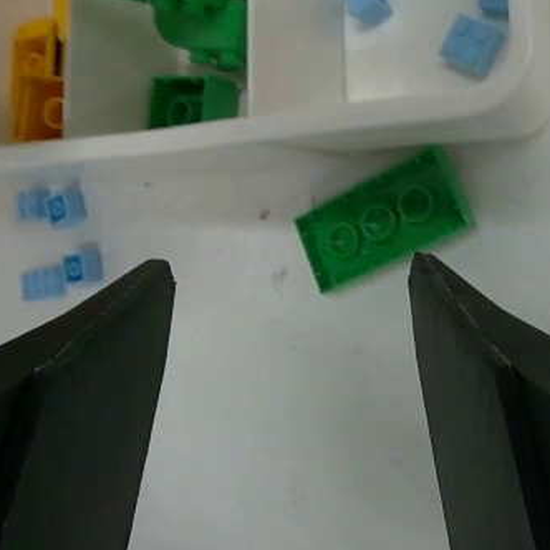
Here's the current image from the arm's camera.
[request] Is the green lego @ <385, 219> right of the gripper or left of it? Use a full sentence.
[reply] From the hand's current position, the green lego @ <385, 219> is to the right.
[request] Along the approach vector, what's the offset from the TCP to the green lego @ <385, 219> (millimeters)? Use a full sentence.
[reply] Along the gripper's pointing direction, the green lego @ <385, 219> lies ahead of the fingertips by 63 mm.
